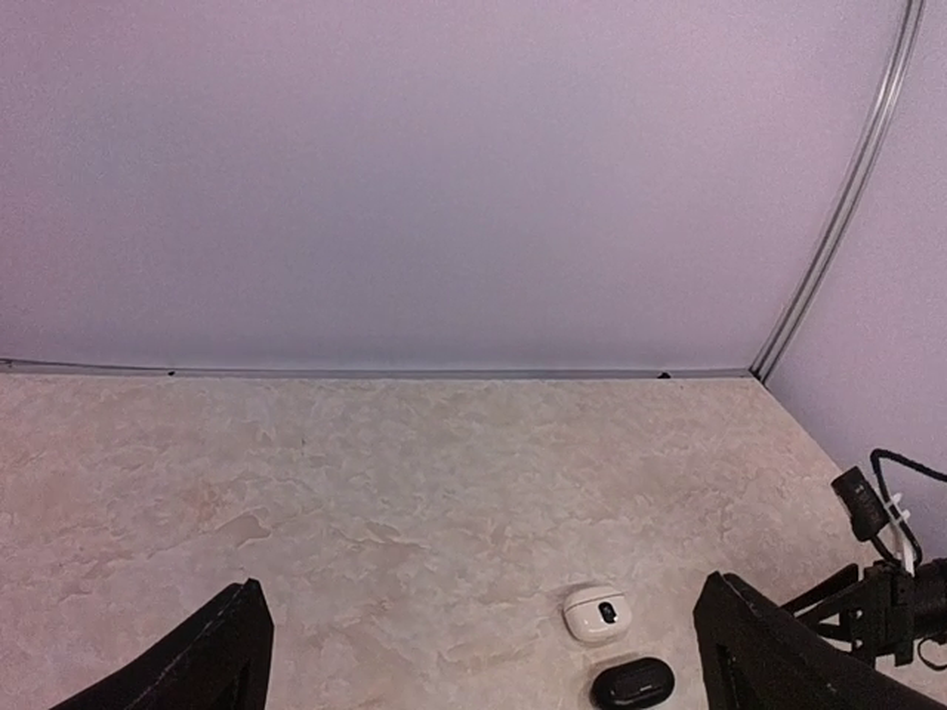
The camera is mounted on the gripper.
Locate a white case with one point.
597,613
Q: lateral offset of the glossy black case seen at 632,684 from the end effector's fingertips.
11.0 cm right, approximately.
